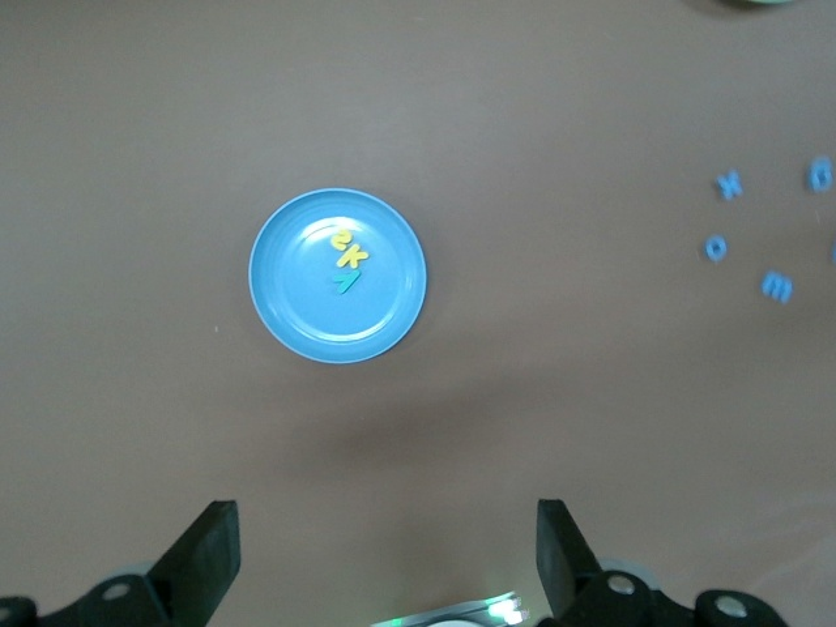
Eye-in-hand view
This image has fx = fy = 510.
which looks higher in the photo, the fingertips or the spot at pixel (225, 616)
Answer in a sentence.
In the photo, the fingertips appear higher than the spot at pixel (225, 616).

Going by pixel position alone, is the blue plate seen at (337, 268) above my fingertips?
Yes.

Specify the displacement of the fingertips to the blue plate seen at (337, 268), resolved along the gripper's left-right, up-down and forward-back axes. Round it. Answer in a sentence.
Along the gripper's own axes, the blue plate is offset from the fingertips by 9 centimeters to the left, 8 centimeters up and 43 centimeters forward.

